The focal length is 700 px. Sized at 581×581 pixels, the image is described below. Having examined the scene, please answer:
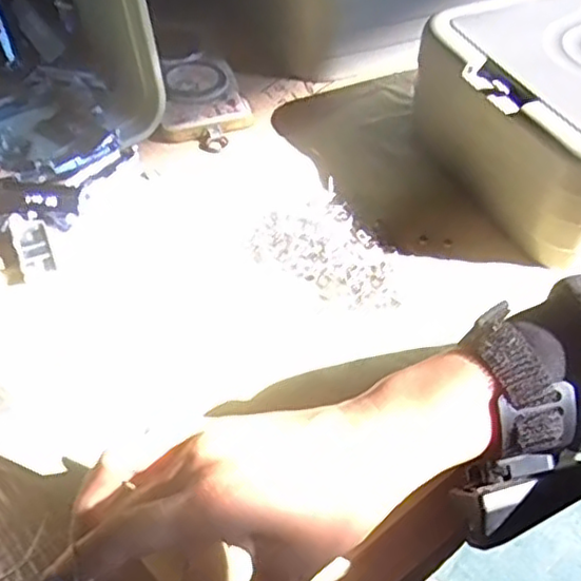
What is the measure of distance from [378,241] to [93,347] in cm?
20.8

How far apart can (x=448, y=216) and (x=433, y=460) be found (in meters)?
0.273

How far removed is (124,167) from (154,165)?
22mm

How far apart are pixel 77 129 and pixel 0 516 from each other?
32.4 centimetres

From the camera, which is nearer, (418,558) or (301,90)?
(418,558)

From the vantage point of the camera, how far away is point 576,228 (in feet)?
1.508

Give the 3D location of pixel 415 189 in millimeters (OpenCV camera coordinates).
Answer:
(99, -77, 549)

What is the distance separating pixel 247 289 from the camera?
1.593 feet

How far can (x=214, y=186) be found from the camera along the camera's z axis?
0.565 meters

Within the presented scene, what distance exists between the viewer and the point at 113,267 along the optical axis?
1.661 ft

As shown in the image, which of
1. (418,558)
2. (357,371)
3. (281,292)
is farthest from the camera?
(281,292)

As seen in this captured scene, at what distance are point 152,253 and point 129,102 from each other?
163 mm

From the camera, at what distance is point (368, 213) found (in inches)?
21.28

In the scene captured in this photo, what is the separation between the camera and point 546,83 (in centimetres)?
56.1

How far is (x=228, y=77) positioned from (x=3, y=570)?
446mm

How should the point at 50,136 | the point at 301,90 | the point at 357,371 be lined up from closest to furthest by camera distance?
the point at 357,371 → the point at 50,136 → the point at 301,90

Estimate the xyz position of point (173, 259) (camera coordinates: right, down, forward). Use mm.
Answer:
(-79, -19, 509)

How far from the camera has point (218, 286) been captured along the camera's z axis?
0.491 metres

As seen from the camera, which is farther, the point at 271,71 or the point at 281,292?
the point at 271,71

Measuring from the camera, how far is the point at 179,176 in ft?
1.880

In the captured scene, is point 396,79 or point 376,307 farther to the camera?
point 396,79

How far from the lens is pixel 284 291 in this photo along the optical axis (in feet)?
1.578

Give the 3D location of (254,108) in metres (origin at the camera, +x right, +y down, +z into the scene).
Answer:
(-0.027, -0.151, 0.636)
